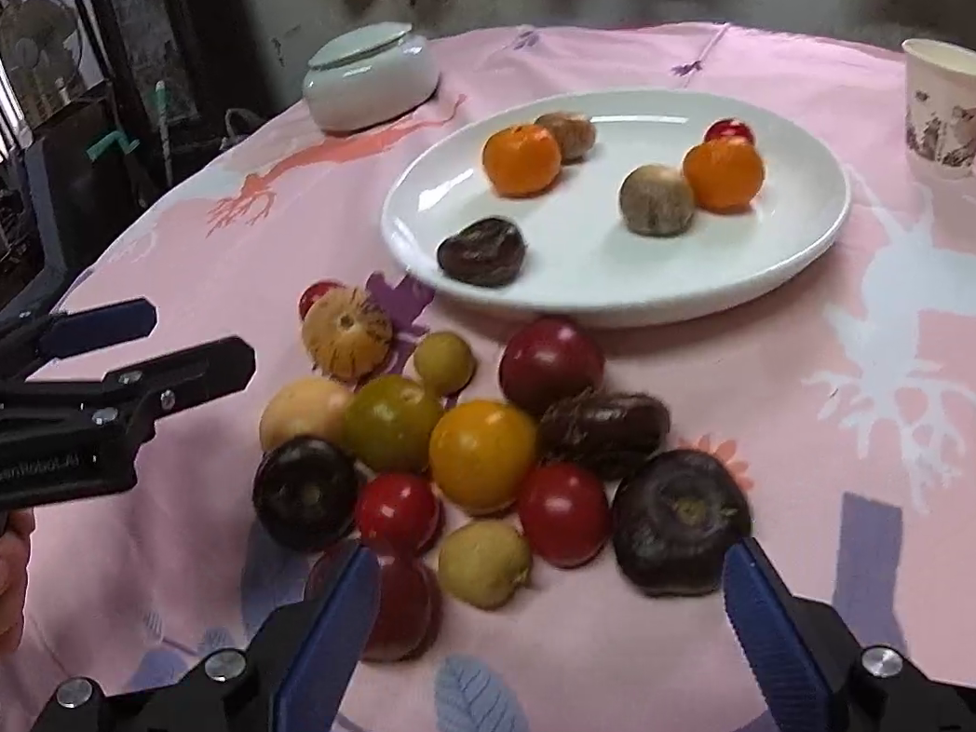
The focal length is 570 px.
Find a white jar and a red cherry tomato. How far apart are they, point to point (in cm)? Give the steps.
White jar: at (378, 72), depth ≈ 44.9 cm
Red cherry tomato: at (564, 505), depth ≈ 17.3 cm
Offset across the image ≈ 37.4 cm
Depth offset = 44.9 − 17.3 = 27.6 cm
Straight-line distance = √(offset across the image² + depth offset²) = √(37.4² + 27.6²) = 46.5 cm
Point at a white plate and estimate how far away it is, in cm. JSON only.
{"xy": [590, 269], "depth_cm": 27.4}
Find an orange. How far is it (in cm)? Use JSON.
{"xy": [523, 155], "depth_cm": 30.9}
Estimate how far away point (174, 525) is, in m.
0.216
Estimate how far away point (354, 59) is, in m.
0.438
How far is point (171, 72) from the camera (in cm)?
110.2
